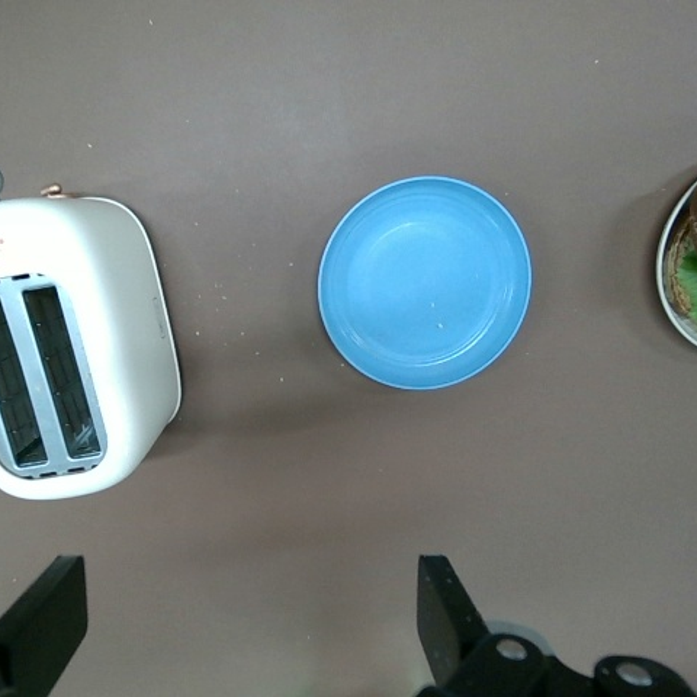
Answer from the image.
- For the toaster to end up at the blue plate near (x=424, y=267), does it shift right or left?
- Right.
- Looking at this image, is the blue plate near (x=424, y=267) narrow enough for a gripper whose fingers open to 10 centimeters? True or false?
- False.
